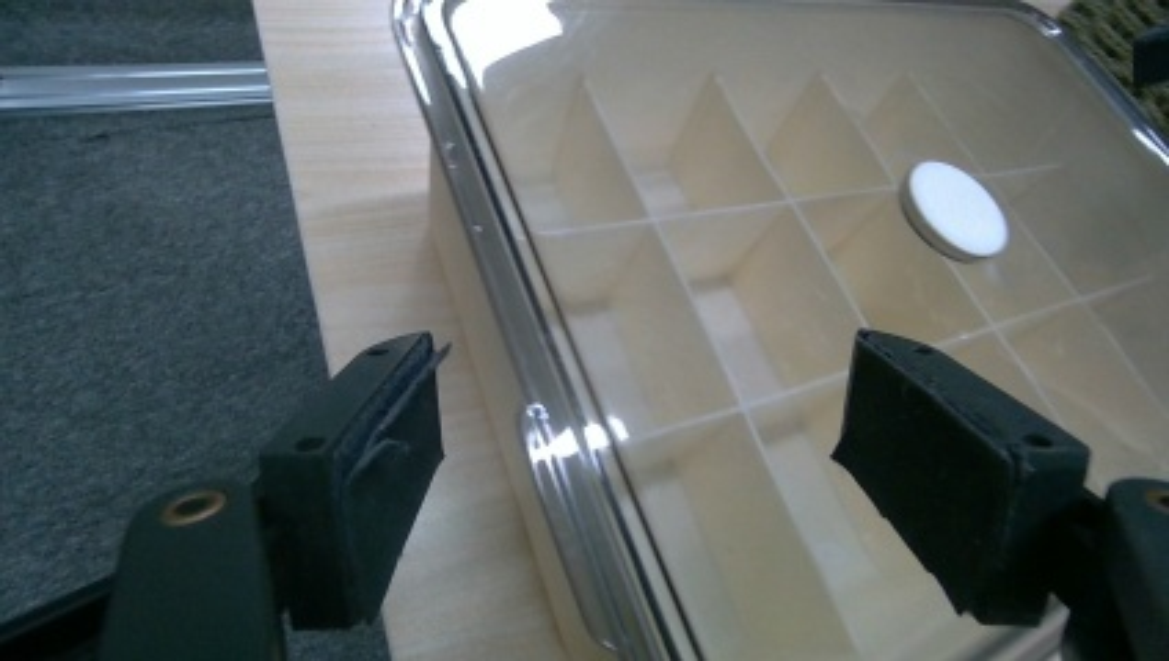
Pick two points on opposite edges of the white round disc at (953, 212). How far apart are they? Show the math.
Actual size ≈ 3.5 cm
Opposite edges: (910, 170), (994, 253)
Apparent size = √((994 - 910)² + (253 - 170)²) = 118 px
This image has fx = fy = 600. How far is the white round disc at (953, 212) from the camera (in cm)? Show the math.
Distance from the camera = focal length × actual size / apparent size = 600 × 3.5 / 118 = 17.8 cm
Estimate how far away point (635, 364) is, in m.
0.209
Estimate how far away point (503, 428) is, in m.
0.180
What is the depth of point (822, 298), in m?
0.203
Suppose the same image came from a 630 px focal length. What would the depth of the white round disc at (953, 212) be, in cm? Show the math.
Distance from the camera = focal length × actual size / apparent size = 630 × 3.5 / 118 = 18.7 cm
